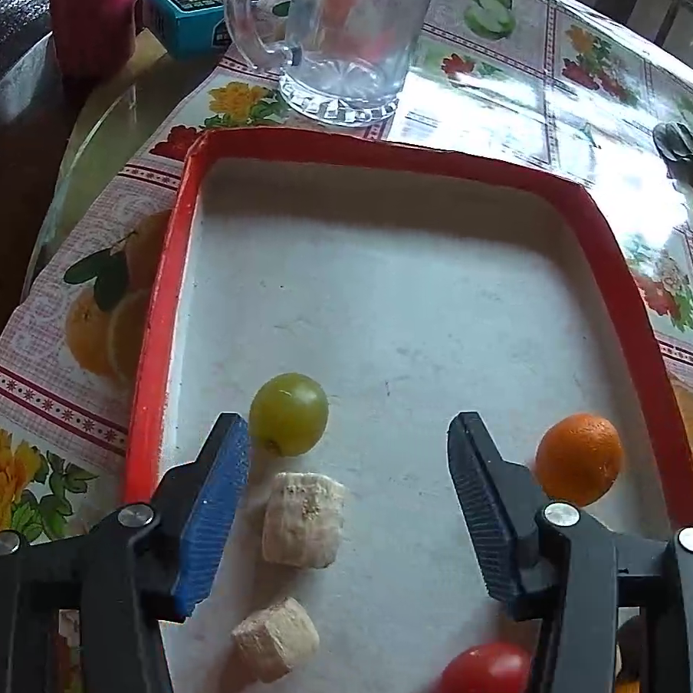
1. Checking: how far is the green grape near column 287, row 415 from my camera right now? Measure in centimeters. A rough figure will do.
14 cm
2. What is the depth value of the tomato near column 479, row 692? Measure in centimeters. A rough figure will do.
10 cm
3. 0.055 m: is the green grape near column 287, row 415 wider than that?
no
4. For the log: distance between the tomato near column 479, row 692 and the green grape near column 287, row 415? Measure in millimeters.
106 mm
